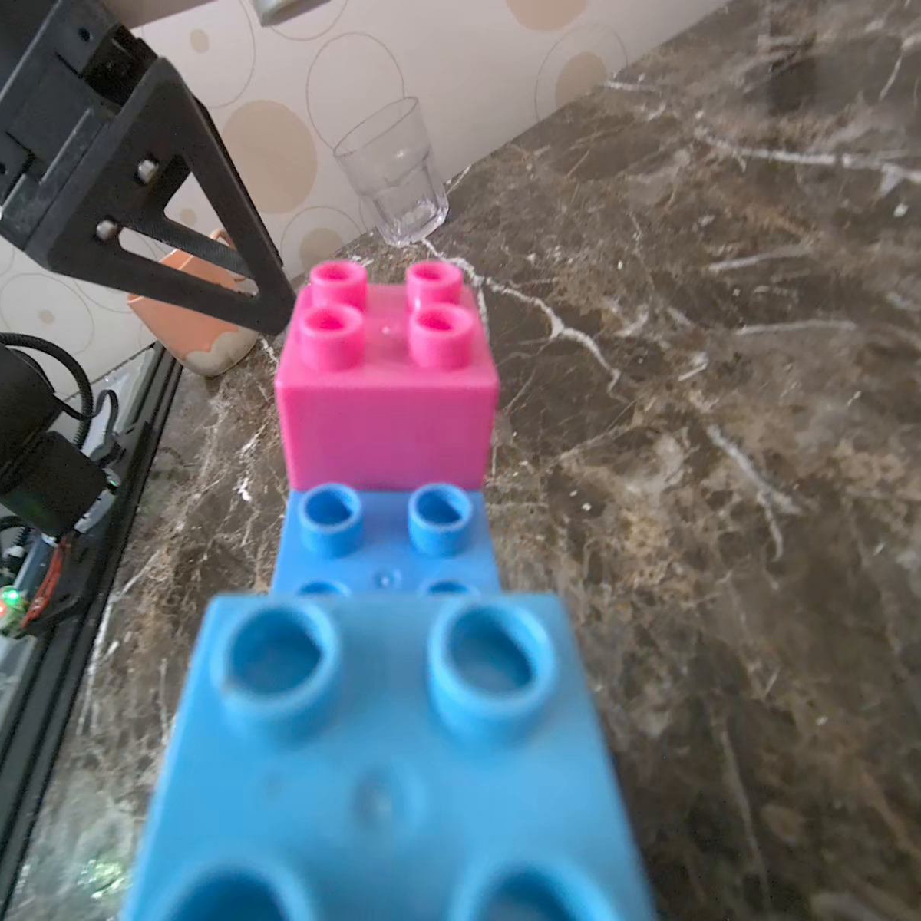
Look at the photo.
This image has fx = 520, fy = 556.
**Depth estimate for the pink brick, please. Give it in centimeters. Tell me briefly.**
About 7.3 centimeters.

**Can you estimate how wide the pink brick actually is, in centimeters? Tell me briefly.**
Best guess: 3.1 centimeters.

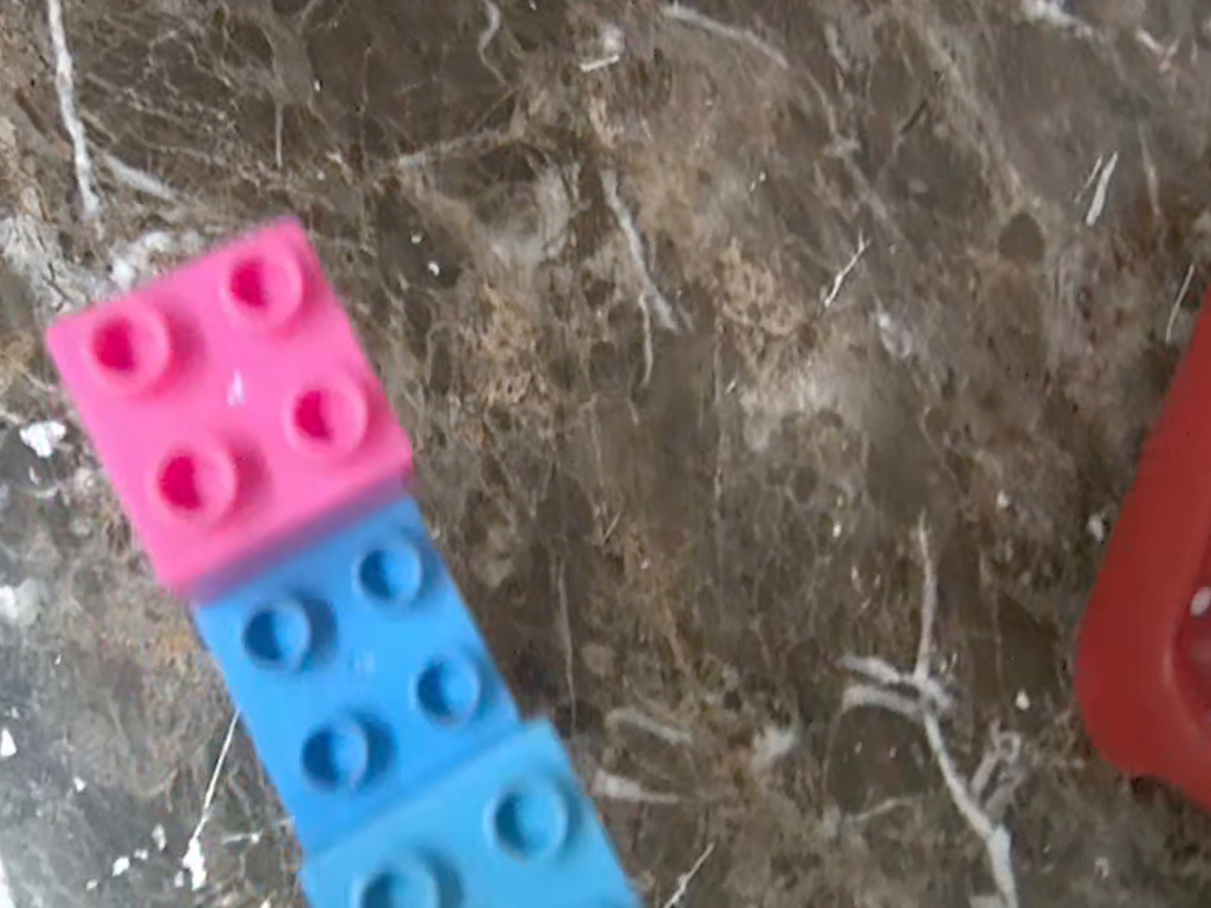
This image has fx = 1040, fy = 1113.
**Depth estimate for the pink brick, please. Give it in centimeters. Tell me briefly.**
About 11.8 centimeters.

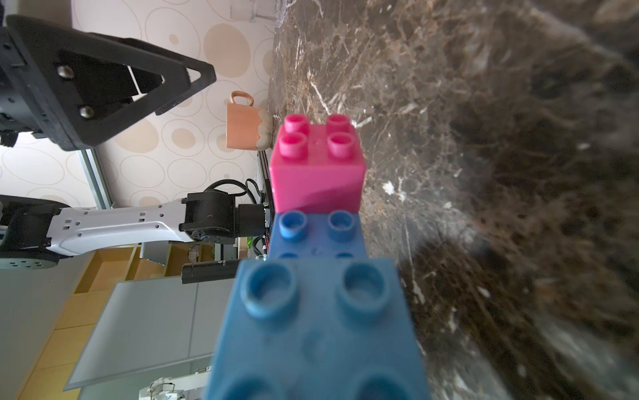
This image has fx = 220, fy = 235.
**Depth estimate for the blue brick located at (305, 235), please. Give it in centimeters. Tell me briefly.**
About 7.1 centimeters.

